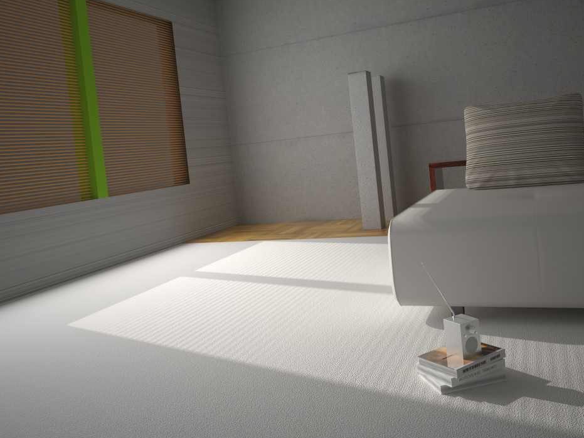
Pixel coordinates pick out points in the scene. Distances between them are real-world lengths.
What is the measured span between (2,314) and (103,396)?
6.63ft

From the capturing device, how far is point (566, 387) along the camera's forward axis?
1.97 metres

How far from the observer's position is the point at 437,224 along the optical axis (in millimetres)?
2681

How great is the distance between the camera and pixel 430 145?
6506 millimetres

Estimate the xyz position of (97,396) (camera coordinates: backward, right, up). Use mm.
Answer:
(-2331, -791, -719)

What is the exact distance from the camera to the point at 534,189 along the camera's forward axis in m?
3.49

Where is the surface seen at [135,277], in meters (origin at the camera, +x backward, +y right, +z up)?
(-4.73, -1.32, -0.49)

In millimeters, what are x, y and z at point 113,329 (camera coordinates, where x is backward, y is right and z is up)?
(-3262, -1024, -633)

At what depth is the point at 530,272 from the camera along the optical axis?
253cm

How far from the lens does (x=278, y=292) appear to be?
372cm

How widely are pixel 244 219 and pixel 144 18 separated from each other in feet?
9.51

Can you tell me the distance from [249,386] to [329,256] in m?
2.55

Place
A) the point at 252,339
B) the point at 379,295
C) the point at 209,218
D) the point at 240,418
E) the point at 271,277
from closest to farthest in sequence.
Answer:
the point at 240,418
the point at 252,339
the point at 379,295
the point at 271,277
the point at 209,218

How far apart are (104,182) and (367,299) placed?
3.13 m

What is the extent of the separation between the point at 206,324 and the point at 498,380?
1.65 metres

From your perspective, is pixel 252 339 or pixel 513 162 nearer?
pixel 252 339

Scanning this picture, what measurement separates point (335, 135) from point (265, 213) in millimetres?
1449

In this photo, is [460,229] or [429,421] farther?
[460,229]

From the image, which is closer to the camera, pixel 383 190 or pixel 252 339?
pixel 252 339

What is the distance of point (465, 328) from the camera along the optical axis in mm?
2046

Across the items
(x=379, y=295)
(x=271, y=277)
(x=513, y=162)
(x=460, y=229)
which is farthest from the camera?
(x=271, y=277)

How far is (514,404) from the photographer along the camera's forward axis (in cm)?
189

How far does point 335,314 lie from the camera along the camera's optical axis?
3098 mm
